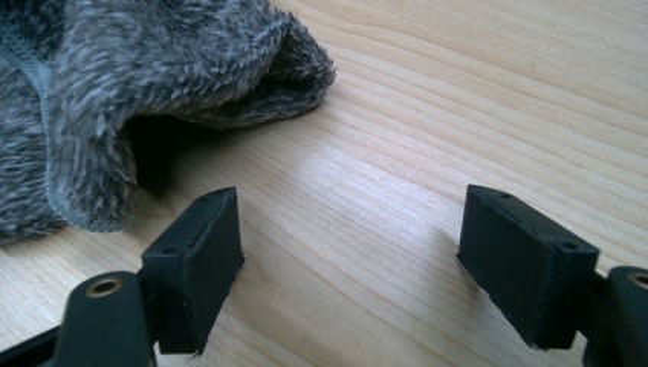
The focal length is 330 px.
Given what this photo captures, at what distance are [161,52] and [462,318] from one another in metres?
0.11

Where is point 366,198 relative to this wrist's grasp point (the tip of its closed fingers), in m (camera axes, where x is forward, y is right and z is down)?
(0.008, 0.007, -0.003)

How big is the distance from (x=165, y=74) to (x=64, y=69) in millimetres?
25

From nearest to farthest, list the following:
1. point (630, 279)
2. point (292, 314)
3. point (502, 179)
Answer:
point (630, 279)
point (292, 314)
point (502, 179)

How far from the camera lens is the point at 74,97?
0.07m

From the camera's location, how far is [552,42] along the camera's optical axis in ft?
0.52

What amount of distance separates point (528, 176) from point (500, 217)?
0.199 feet

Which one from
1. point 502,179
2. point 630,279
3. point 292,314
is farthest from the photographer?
point 502,179

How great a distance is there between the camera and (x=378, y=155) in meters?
0.13

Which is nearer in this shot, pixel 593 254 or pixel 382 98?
pixel 593 254

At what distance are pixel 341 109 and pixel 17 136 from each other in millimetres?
122

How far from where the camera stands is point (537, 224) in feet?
0.23

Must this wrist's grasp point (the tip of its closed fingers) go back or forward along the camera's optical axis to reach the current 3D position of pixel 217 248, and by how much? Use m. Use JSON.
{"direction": "back", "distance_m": 0.036}

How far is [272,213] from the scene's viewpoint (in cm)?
11.7

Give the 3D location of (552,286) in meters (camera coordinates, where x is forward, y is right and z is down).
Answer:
(0.064, 0.045, 0.020)

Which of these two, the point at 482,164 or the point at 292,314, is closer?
the point at 292,314

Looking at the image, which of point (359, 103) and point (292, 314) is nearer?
point (292, 314)

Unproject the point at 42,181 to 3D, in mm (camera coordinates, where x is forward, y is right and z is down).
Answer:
(116, -99, -1)

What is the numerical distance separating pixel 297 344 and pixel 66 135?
0.271ft

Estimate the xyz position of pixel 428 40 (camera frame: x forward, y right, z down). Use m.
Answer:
(0.159, 0.051, -0.069)

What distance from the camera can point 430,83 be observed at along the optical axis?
146 millimetres

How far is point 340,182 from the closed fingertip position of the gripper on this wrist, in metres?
0.01

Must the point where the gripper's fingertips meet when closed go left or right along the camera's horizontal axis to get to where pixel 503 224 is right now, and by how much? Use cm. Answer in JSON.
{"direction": "right", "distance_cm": 3.3}

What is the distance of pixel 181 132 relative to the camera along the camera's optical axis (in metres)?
0.13

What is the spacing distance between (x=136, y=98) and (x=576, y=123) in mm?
159

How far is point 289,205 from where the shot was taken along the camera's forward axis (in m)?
0.12

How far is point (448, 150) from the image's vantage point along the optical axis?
13.0 cm
